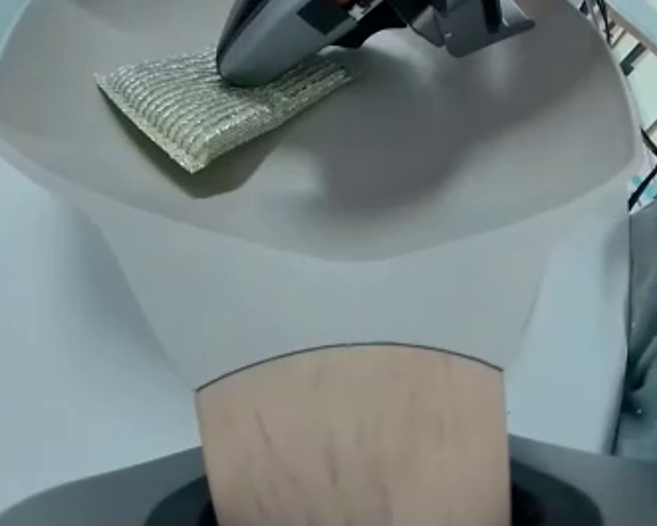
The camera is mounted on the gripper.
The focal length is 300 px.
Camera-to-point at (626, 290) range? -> Estimated at 165 millimeters.
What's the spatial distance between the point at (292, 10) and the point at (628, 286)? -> Roughly 286 millimeters.
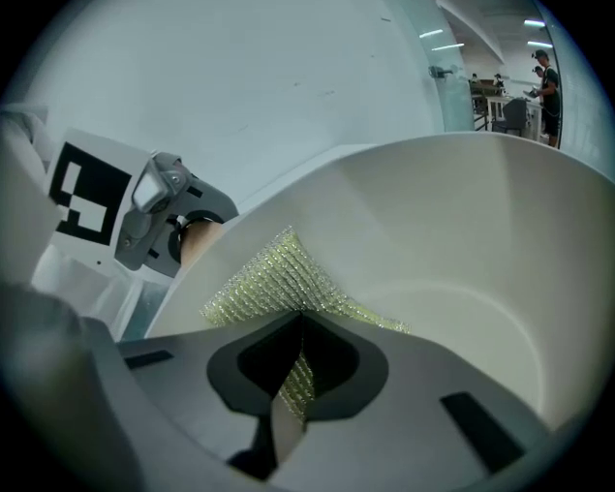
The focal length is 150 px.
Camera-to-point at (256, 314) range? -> Estimated at 111 millimeters.
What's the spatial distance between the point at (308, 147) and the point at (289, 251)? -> Roughly 586 millimeters.
